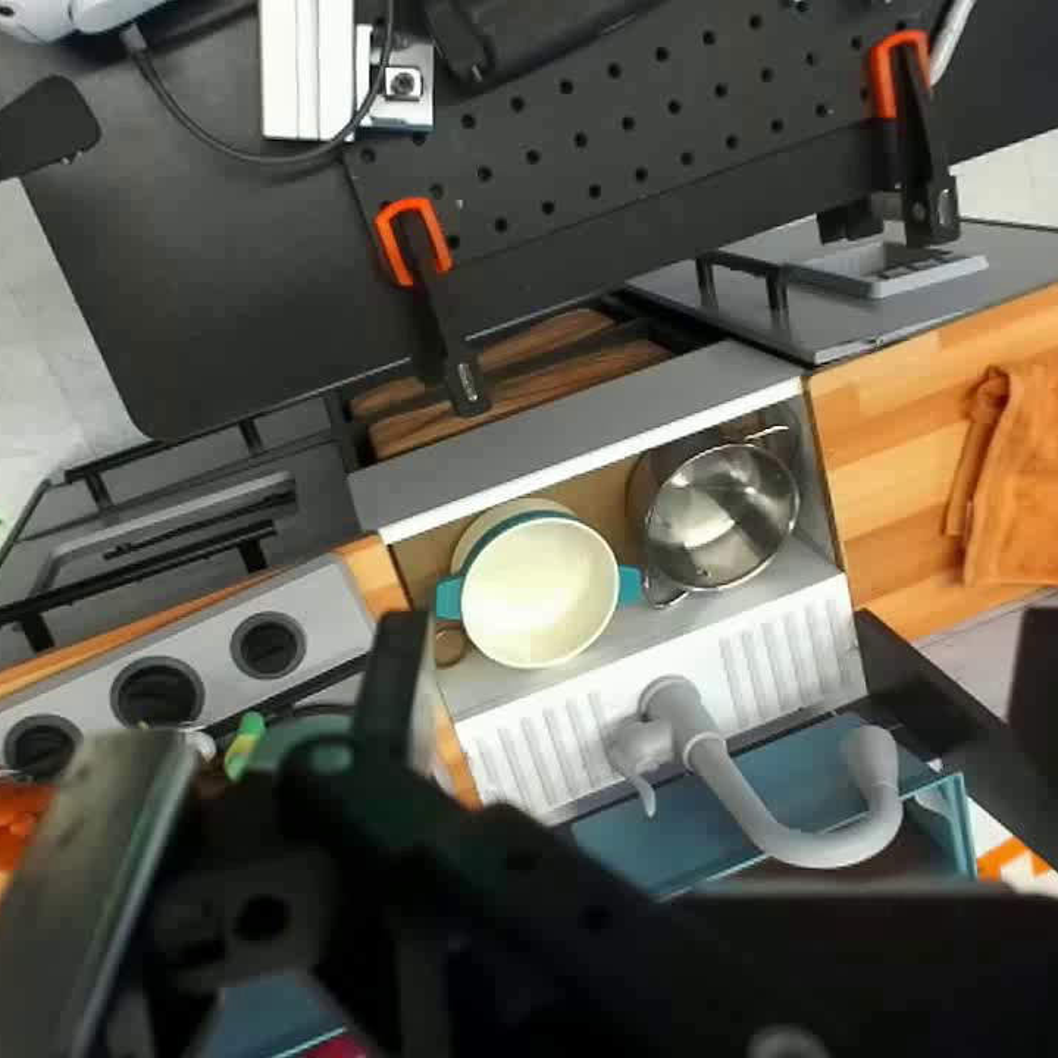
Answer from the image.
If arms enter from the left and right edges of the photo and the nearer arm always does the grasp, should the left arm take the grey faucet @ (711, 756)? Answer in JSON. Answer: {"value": "no"}
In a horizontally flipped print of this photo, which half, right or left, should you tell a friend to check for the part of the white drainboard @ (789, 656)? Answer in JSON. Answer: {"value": "left"}
